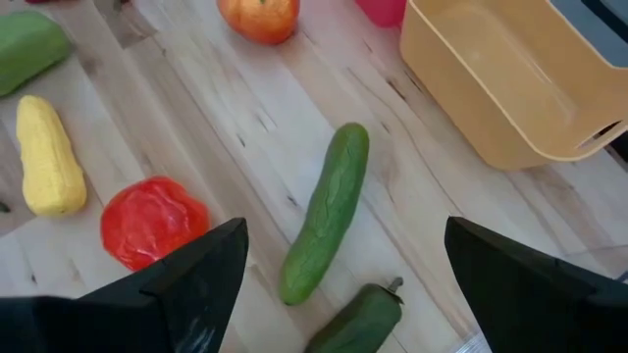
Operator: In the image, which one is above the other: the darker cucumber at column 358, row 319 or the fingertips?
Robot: the fingertips
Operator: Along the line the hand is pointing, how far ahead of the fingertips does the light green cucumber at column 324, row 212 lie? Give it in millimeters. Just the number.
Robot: 133
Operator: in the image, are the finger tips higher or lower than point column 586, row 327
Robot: higher
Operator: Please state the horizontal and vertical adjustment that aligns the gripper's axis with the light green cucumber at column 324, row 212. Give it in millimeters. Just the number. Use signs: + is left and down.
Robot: (6, 58)
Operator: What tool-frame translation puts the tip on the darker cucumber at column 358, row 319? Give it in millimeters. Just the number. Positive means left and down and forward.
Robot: (-20, 133, 97)
